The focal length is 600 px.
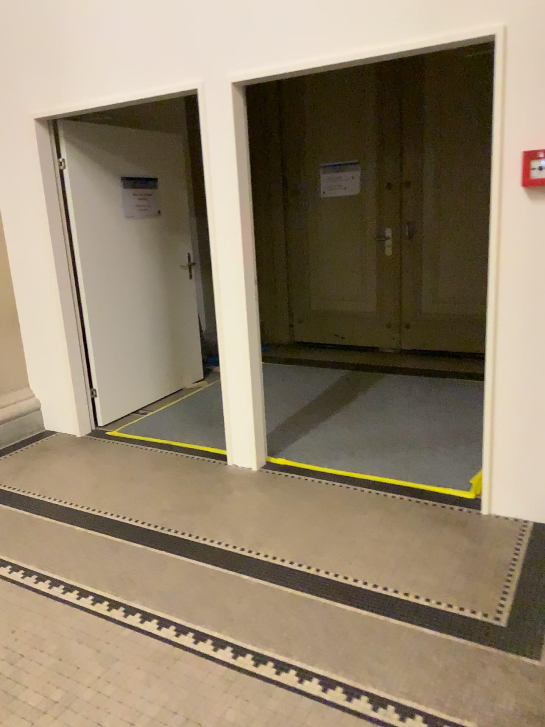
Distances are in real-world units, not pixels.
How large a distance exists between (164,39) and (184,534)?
2.42m

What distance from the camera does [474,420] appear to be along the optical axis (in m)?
3.76

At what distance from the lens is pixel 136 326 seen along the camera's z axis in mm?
4430

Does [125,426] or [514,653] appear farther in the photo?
[125,426]

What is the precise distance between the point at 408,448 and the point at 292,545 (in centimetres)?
117

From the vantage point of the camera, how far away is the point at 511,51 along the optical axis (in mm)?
2279

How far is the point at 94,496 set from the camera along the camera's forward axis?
10.3 ft

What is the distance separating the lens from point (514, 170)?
2346 millimetres

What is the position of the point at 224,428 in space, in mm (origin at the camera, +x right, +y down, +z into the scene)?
(-262, 408, 3348)

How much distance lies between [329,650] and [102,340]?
278 centimetres

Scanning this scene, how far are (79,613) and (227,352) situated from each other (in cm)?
148

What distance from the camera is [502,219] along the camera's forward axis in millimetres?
2402

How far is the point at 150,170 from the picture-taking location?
443cm

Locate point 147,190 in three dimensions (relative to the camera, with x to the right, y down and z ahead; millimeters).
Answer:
(-911, -1217, 4430)

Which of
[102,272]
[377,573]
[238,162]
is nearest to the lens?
[377,573]

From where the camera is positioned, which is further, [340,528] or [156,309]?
[156,309]

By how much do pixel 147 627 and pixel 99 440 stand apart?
1.99 meters

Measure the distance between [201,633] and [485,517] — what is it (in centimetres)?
140

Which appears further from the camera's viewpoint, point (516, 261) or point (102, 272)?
point (102, 272)

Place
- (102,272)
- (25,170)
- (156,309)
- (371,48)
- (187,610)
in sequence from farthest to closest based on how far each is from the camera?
(156,309)
(102,272)
(25,170)
(371,48)
(187,610)

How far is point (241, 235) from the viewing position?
307 centimetres

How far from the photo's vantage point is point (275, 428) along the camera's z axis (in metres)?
3.89

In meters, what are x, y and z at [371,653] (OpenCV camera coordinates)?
(0.32, 0.95, 1.92)
